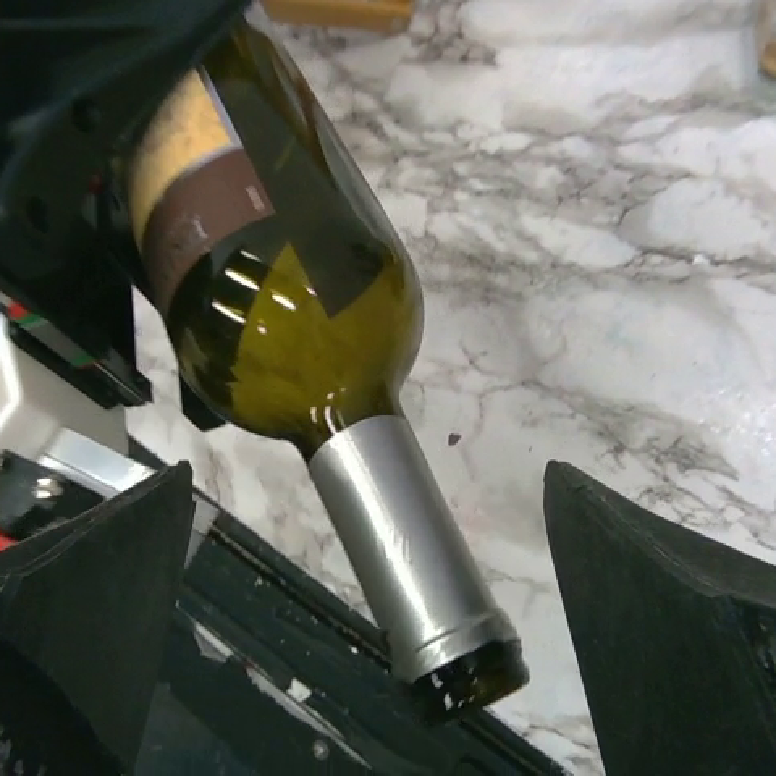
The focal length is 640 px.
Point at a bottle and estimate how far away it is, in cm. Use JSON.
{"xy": [283, 283], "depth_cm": 16.0}
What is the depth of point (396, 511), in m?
0.15
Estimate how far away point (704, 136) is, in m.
0.38
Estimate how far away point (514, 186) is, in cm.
42.2
